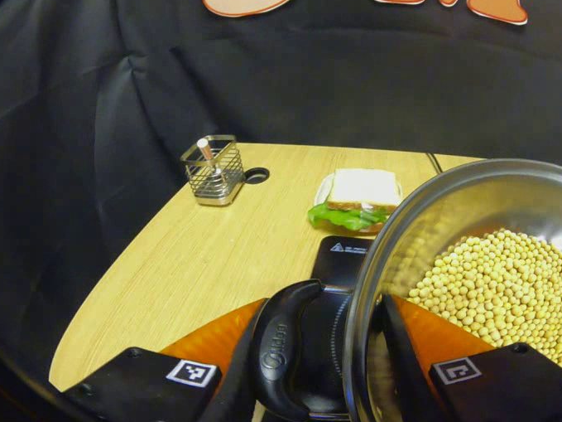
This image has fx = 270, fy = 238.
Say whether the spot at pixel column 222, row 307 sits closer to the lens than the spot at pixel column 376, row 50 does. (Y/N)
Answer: Y
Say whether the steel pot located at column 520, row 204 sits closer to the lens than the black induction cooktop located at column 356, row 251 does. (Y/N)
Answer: Y
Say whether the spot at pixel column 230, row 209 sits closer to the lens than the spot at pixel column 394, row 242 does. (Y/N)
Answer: N
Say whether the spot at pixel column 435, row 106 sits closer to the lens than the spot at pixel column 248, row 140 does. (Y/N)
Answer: Y
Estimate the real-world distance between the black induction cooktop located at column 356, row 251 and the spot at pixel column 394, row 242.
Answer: About 15.6cm
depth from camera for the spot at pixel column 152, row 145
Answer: About 71.6cm
